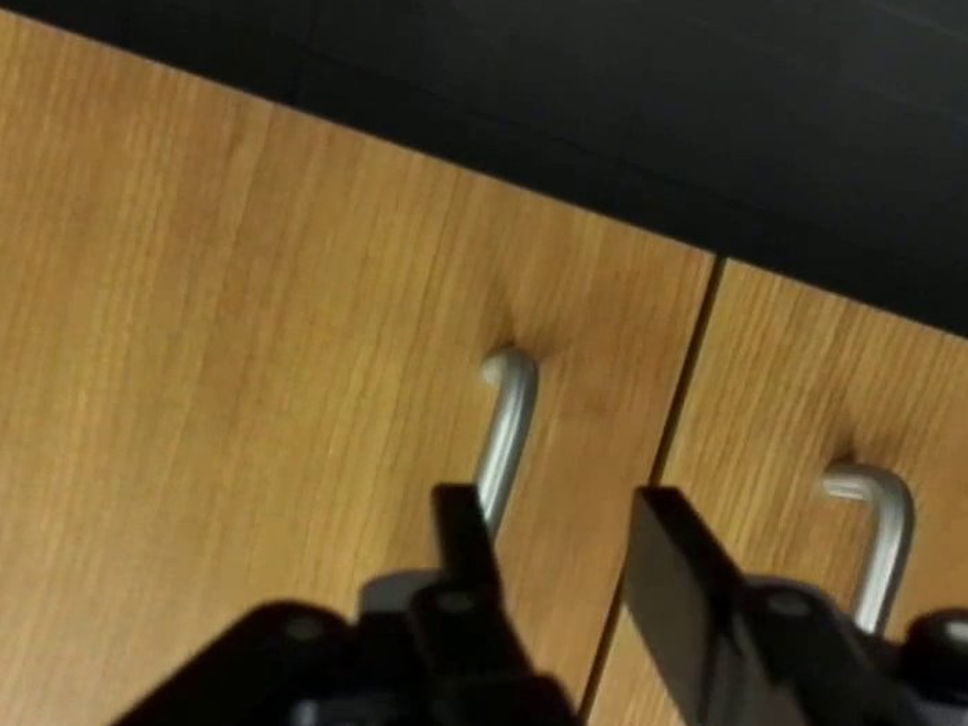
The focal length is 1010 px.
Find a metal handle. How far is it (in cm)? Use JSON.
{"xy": [508, 371], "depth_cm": 25.5}
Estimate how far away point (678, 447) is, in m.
0.29
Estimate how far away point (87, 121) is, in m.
0.27
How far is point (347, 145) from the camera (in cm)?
27.6
